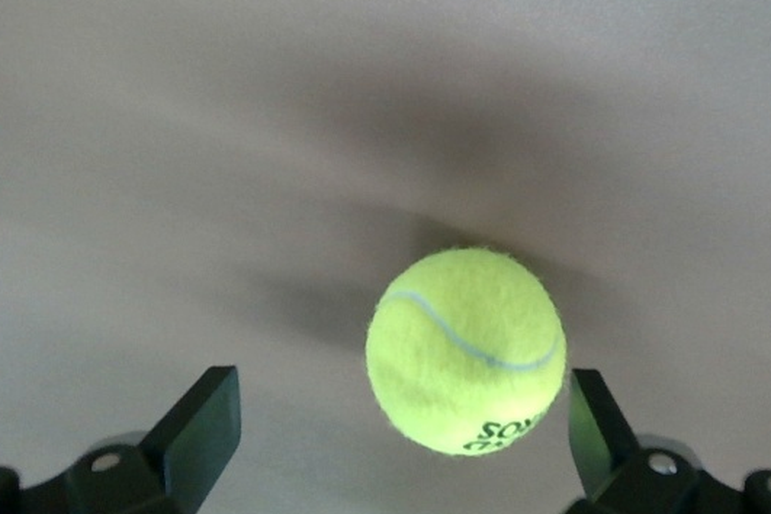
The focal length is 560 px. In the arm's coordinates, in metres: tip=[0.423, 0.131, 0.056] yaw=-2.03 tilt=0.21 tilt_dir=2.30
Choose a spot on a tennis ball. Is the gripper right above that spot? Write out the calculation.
Tennis ball: pixel (465, 350)
Where the gripper would land: (412, 372)
Gap right in the picture ~ 0.017 m
Gap up in the picture ~ 0.007 m
Picture right, in the arm's axes = (cos(yaw), sin(yaw)) = (cos(-2.03), sin(-2.03)) = (-0.443, -0.896)
Picture up, in the arm's axes = (-sin(yaw), cos(yaw)) = (0.896, -0.443)
Move = gap right * picture right + gap up * picture up = 0.017 * (-0.443, -0.896) + 0.007 * (0.896, -0.443) = (-0.001, -0.018) m
Goal = tip + move = (0.423, 0.131) + (-0.001, -0.018) = (0.422, 0.113) m
Length of the move = sqrt((-0.001)**2 + (-0.018)**2) = 0.018 m
Lined up (within 0.02 m)? 0.018 < 0.02, so yes
